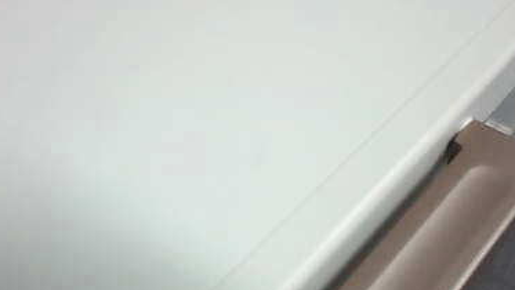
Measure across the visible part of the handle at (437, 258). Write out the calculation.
Real span ~ 2.3 cm
Opposite edges: (395, 225), (466, 280)
Apparent span = sqrt((466 - 395)**2 + (280 - 225)**2) = 90 px
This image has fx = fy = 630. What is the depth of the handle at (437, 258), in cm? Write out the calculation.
Distance from the camera = focal length * real span / apparent span = 630 * 2.3 / 90 = 16.1 cm
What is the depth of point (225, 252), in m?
0.141
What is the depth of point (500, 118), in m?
0.222
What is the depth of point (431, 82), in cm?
17.7
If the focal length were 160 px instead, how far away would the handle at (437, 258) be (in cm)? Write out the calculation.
Distance from the camera = focal length * real span / apparent span = 160 * 2.3 / 90 = 4.1 cm
